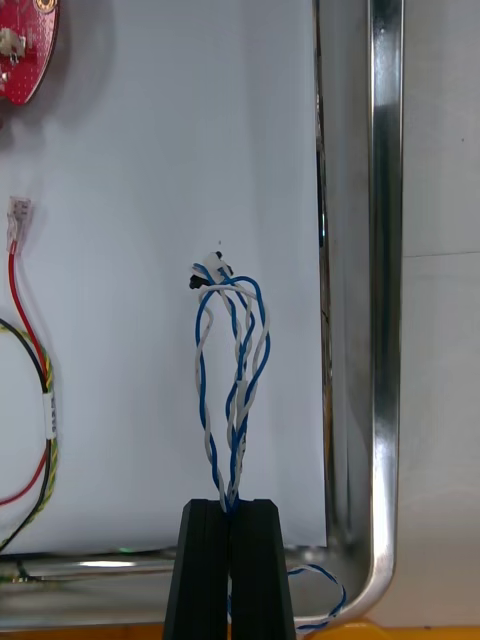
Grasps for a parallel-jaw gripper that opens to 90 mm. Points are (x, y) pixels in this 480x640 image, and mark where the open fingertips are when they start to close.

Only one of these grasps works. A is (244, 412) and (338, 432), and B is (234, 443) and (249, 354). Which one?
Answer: B

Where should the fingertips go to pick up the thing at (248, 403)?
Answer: [[187, 363], [300, 421]]

